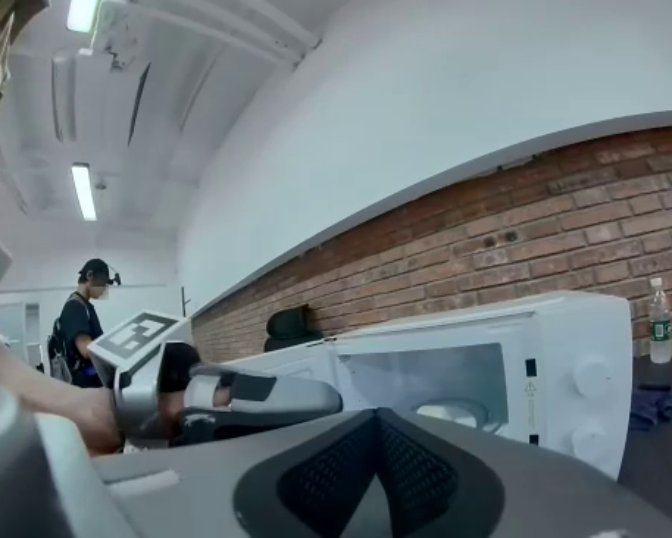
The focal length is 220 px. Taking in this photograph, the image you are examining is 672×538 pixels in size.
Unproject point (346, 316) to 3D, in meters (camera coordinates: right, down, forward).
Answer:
(0.046, 0.229, 1.054)

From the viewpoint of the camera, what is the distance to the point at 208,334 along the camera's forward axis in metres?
2.895

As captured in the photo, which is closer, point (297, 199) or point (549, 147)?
point (549, 147)

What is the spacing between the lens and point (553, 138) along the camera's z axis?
411 mm

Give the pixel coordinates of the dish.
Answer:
(455,413)

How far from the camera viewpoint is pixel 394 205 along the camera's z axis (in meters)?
0.830

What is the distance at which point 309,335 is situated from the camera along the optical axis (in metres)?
1.109

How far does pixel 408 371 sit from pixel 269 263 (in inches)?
41.35

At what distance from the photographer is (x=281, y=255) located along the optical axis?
48.98 inches

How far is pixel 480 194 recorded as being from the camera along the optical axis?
64.7 cm

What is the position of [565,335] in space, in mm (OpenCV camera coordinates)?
(221, 59, 139)

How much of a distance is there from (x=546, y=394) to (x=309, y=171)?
1185mm

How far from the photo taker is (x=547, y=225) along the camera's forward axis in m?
0.490

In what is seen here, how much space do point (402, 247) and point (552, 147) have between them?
2.061 feet

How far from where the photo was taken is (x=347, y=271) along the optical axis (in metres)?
1.062

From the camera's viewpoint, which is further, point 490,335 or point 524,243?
point 524,243

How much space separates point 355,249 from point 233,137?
1.937 m

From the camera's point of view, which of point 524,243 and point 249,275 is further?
point 249,275
